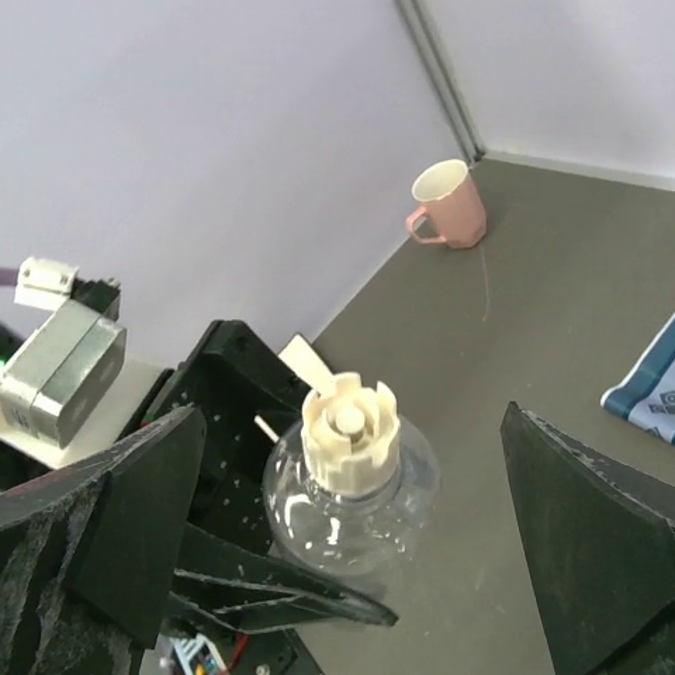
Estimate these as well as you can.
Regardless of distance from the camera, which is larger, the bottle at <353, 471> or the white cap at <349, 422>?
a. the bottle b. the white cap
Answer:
a
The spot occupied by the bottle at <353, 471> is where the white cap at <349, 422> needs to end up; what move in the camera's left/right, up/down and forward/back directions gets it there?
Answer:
0.001 m right, 0.015 m down and 0.002 m back
